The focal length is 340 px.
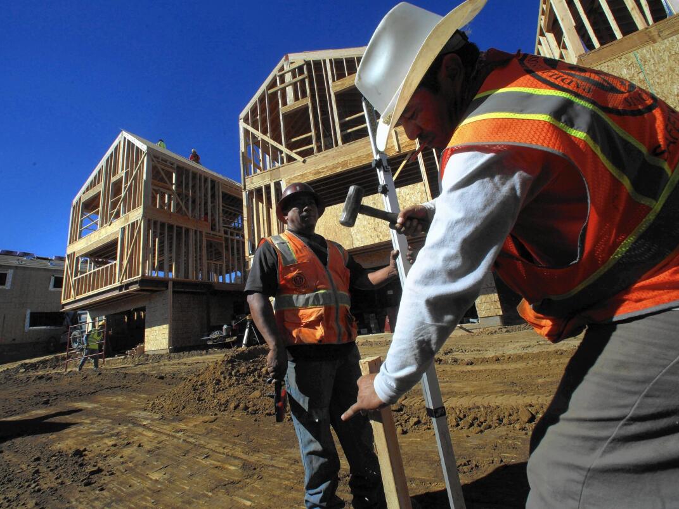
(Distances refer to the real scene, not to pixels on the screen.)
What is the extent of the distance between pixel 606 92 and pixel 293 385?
190 cm

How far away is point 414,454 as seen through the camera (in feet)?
8.90

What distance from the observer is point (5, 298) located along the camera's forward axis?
2280 cm

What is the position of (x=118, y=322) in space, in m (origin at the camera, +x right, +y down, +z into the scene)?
(-12.11, 3.70, 17.94)

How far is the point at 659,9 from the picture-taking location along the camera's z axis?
10905mm

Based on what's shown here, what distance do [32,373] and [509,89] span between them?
62.2 ft

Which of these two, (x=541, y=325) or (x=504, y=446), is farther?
(x=504, y=446)

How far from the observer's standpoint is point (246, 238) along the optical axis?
1252 cm

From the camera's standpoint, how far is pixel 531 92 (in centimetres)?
83

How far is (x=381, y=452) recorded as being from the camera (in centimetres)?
156

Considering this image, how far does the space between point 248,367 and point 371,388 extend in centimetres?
558

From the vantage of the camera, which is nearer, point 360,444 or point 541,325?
point 541,325

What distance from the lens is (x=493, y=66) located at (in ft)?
3.38

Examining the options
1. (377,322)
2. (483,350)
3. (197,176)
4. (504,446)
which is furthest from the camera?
(197,176)

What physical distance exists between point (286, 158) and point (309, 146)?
1027 millimetres

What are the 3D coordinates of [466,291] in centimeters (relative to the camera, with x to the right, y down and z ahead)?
(31, 9, 82)

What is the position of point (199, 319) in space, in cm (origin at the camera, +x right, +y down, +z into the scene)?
(-660, 306, 1553)

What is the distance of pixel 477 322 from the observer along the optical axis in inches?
371

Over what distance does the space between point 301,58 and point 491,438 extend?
50.3ft

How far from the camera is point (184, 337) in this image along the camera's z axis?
47.5 feet

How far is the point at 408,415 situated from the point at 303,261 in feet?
7.49

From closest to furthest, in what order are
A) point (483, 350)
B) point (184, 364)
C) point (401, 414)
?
point (401, 414) → point (483, 350) → point (184, 364)

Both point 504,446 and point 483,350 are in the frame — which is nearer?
point 504,446
